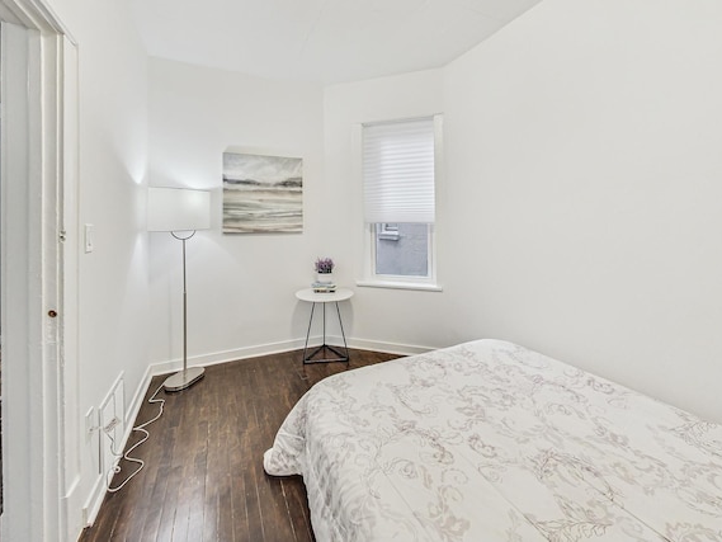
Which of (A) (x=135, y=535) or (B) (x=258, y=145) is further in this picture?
(B) (x=258, y=145)

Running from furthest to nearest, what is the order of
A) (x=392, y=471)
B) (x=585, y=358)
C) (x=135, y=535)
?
(x=585, y=358) → (x=135, y=535) → (x=392, y=471)

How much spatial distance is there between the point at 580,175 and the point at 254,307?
269cm

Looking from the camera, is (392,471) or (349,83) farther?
(349,83)

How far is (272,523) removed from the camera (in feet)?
4.50

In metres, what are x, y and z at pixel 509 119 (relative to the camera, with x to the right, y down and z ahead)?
(1.02, -1.05, 2.39)

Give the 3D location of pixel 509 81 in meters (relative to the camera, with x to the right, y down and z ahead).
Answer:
(1.02, -1.31, 2.39)

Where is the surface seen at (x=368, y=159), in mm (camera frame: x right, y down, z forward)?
(67, -1066, 3246)

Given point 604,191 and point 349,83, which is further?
point 349,83

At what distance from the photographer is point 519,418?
1396 mm

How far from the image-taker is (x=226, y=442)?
1.90 metres

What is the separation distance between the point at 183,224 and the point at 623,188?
2.66 meters

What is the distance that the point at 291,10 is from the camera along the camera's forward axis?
220 centimetres

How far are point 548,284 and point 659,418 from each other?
92cm

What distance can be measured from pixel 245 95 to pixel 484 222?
2348 millimetres

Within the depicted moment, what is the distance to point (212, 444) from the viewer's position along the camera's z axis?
1.87m

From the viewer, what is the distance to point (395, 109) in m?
3.11

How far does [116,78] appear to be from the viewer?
5.86 feet

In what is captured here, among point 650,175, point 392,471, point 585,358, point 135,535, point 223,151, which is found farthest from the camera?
point 223,151

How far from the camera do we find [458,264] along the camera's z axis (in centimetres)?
291

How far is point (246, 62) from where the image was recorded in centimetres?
282

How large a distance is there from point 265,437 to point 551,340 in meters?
1.84

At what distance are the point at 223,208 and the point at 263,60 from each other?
50.1 inches
